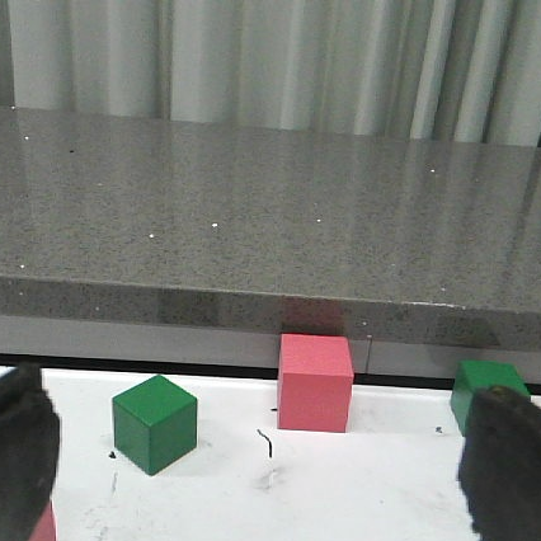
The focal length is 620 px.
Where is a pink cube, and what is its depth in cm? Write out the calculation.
Location: (316, 374)
Edges: (312, 429), (318, 336)
Apparent span = √((318 - 312)² + (429 - 336)²) = 93 px
True span ≈ 8.0 cm
Distance = focal length · true span / apparent span = 620 · 8.0 / 93 = 53.3 cm
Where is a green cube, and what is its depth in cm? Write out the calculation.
Location: (153, 413)
Edges: (116, 444), (196, 403)
Apparent span = √((196 - 116)² + (444 - 403)²) = 90 px
True span ≈ 7.3 cm
Distance = focal length · true span / apparent span = 620 · 7.3 / 90 = 50.3 cm
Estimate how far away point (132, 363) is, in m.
0.603
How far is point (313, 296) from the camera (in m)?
0.559
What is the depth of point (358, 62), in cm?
108.6
